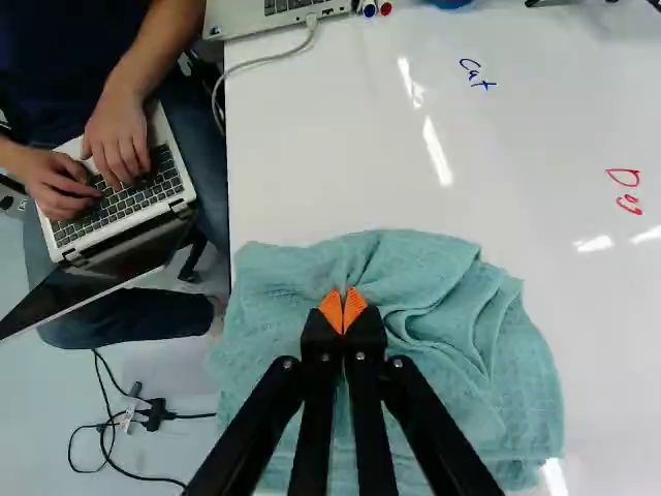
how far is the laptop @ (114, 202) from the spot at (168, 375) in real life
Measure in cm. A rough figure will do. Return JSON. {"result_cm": 80}
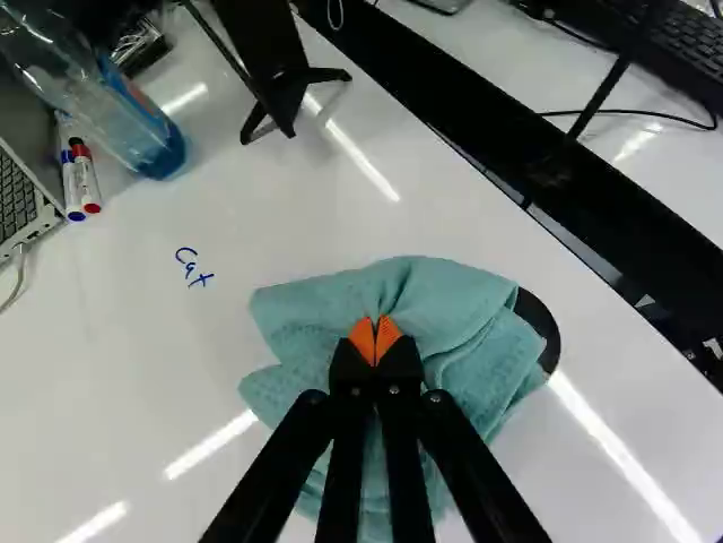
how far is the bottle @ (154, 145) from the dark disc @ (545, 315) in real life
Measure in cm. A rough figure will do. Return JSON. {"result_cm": 42}
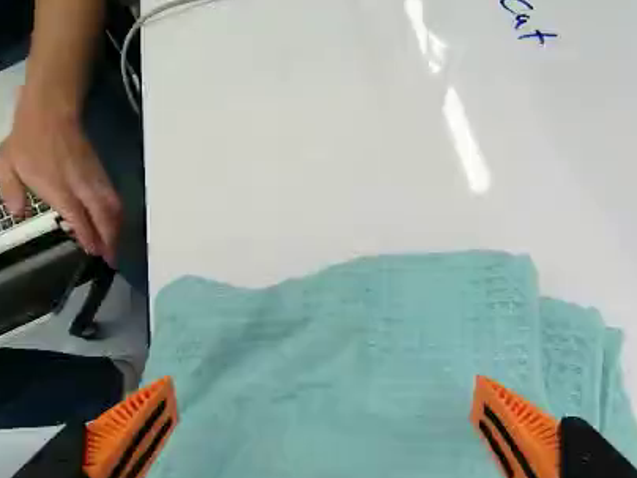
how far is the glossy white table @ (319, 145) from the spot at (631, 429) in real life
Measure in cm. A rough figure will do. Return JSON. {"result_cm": 24}
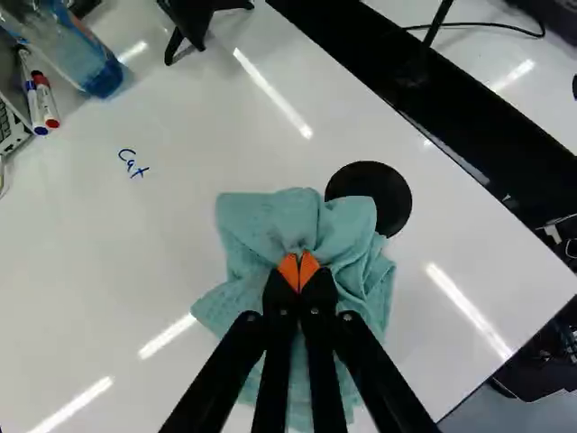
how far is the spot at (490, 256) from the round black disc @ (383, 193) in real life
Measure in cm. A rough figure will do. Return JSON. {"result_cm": 11}
